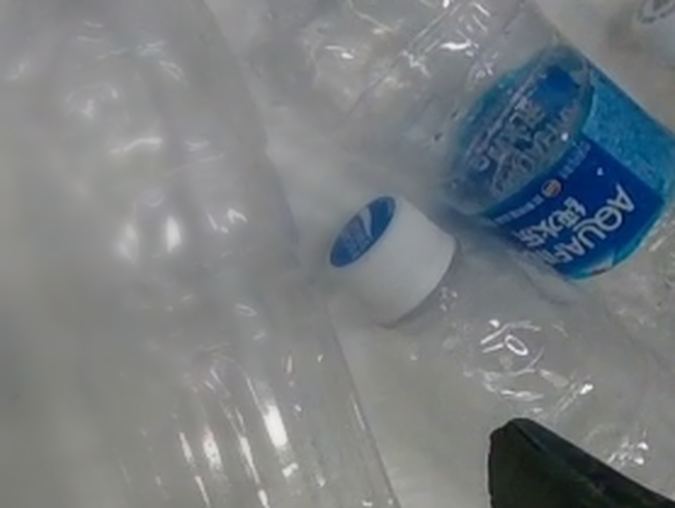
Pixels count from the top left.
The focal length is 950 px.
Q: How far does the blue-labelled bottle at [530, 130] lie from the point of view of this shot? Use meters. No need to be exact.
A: 0.27 m
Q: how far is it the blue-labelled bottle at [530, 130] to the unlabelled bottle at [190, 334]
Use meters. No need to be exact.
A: 0.11 m
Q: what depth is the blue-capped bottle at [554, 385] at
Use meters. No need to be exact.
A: 0.28 m
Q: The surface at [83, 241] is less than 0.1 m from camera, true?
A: no
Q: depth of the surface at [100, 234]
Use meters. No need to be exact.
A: 0.23 m
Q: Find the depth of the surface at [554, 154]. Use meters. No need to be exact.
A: 0.26 m
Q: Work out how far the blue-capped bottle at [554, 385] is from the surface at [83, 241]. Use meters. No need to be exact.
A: 0.14 m
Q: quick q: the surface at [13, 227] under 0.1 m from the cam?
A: no
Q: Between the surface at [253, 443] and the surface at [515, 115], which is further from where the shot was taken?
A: the surface at [515, 115]
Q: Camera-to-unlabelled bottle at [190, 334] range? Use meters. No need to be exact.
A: 0.22 m
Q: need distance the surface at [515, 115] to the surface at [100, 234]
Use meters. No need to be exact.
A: 0.12 m
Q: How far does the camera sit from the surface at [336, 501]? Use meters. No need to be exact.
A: 0.23 m
